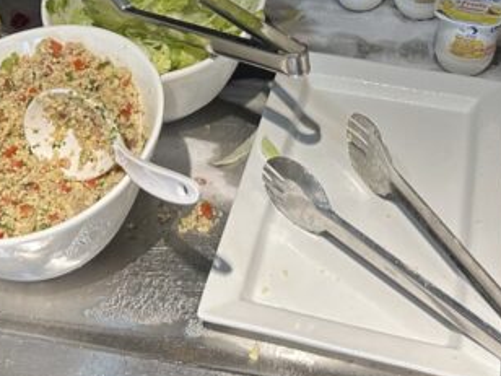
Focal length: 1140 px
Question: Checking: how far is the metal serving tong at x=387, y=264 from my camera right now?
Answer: ~0.781 meters

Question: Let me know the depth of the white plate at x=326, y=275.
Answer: ~0.792 meters

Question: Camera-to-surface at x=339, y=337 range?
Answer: ~0.751 meters

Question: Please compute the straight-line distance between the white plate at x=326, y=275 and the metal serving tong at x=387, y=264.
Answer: ~0.044 meters

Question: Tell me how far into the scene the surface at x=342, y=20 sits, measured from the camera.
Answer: ~1.022 meters

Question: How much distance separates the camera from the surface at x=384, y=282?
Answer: ~0.785 meters

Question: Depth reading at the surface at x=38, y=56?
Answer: ~0.878 meters

